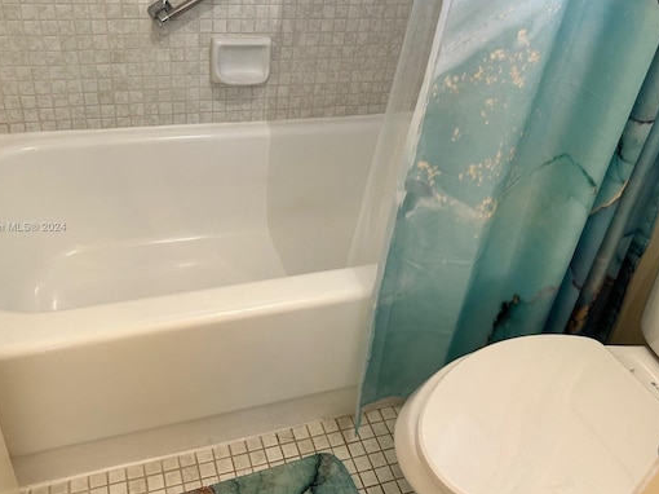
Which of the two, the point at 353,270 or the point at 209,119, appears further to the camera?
the point at 209,119

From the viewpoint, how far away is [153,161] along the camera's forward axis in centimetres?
175

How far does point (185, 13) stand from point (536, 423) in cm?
127

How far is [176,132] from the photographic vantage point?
5.75 feet

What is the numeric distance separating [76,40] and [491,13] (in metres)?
1.06

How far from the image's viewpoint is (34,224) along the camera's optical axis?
5.53 ft

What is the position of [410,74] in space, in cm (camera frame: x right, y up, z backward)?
(14, 31, -111)

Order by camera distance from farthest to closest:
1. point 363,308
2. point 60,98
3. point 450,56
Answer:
point 60,98, point 363,308, point 450,56

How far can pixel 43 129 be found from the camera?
5.38ft

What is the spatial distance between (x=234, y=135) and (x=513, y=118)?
92 centimetres

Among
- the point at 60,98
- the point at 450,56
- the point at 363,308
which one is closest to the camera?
the point at 450,56

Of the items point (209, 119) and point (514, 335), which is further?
point (209, 119)

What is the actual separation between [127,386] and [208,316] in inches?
8.6

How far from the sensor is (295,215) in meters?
1.99

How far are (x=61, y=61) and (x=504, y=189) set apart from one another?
1.13m

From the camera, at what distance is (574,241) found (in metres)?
1.31

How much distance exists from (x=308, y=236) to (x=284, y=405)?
2.08 feet

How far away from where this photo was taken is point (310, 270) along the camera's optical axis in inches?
74.4

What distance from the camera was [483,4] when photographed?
992mm

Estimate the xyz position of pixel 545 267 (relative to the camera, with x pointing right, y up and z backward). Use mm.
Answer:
(470, -43, -1364)

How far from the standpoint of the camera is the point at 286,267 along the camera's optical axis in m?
1.89

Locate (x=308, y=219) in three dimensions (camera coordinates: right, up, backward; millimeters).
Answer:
(-69, 90, -2007)

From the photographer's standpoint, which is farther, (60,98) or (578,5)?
(60,98)
